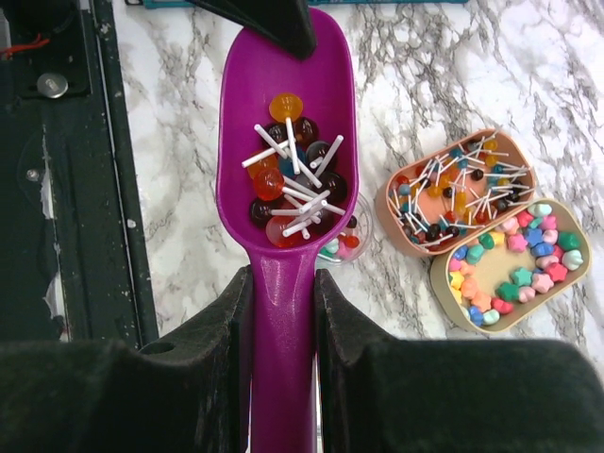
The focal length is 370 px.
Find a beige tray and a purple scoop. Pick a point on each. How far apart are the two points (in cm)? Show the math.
Beige tray: pixel (494, 269), depth ≈ 44.0 cm
Purple scoop: pixel (260, 71), depth ≈ 17.3 cm
Difference across the image ≈ 27.6 cm
Depth difference = 44.0 - 17.3 = 26.7 cm
Straight-line distance = √(difference across the image² + depth difference²) = √(27.6² + 26.7²) = 38.4 cm
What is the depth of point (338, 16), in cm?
48.5
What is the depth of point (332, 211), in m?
0.151
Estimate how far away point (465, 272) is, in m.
0.421
